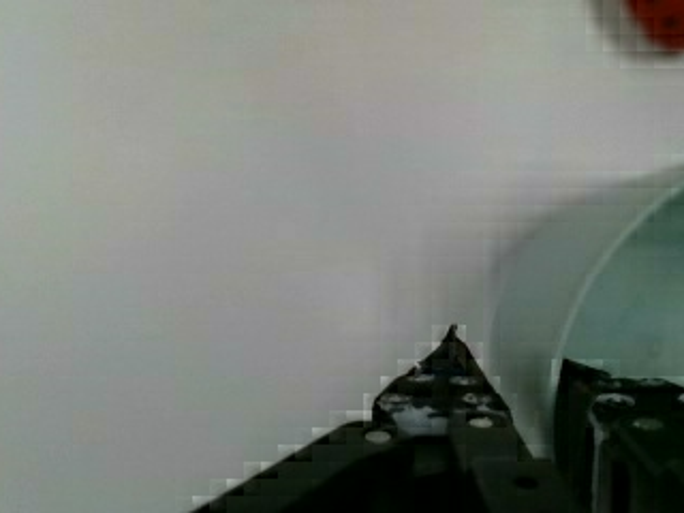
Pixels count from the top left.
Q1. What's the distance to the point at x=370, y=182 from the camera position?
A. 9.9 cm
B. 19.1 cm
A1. B. 19.1 cm

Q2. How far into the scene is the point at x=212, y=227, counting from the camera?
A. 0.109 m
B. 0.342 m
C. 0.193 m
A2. C. 0.193 m

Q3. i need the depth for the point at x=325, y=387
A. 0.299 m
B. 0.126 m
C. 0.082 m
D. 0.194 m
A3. D. 0.194 m

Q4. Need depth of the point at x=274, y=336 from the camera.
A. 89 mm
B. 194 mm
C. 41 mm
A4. B. 194 mm

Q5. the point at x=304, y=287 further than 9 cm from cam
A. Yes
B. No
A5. A. Yes

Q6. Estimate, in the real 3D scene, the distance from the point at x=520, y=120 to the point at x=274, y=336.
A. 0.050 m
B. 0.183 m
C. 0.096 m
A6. C. 0.096 m

